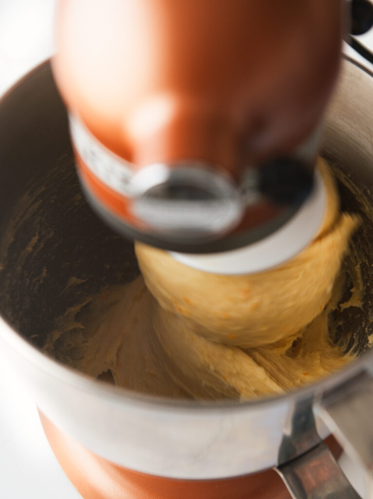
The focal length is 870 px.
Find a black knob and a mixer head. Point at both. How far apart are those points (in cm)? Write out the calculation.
Black knob: pixel (286, 181), depth: about 38.8 cm
Mixer head: pixel (207, 204), depth: about 37.1 cm
Gap in the image plane: about 3.7 cm
Depth gap = 38.8 - 37.1 = 1.7 cm
Straight-line distance = sqrt(gap in the image plane^2 + depth gap^2) = sqrt(3.7^2 + 1.7^2) = 4.1 cm
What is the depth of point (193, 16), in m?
0.359
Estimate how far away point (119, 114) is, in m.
0.369
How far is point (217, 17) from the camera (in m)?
0.359
